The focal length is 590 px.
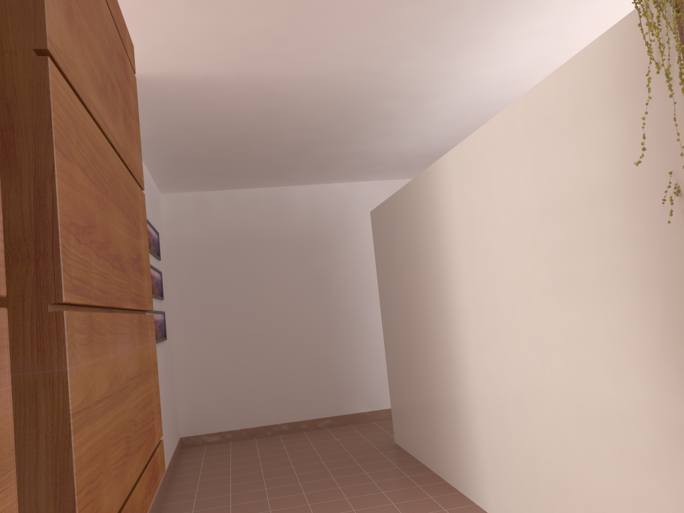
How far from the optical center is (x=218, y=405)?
5826 mm

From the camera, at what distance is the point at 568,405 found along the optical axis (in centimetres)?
234

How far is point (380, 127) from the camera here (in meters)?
4.44

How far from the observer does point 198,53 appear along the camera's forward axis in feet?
9.55

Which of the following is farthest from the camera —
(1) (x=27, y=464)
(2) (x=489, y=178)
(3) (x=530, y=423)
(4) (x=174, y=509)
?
(4) (x=174, y=509)

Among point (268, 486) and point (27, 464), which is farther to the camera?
point (268, 486)

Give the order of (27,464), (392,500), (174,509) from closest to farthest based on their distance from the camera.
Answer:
(27,464)
(392,500)
(174,509)

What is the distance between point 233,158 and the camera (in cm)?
489

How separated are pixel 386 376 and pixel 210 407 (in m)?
1.80

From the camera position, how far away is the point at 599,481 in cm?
218

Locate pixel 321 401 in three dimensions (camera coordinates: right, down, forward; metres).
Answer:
(-0.21, 1.47, 6.01)

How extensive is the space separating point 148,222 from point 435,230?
2276mm

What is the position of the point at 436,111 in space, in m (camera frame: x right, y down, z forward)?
(0.67, -1.03, 4.19)

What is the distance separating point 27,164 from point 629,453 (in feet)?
6.59

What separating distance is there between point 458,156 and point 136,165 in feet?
6.73

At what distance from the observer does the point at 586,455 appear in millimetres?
2252

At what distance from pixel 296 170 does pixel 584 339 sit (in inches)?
148

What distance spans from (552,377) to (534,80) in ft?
6.96

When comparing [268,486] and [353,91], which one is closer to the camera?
[353,91]

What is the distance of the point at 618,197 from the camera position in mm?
1945

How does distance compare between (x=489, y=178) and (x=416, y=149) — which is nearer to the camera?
(x=489, y=178)

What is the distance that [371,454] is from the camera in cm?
473

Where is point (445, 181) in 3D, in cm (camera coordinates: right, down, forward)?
(60, -43, 342)
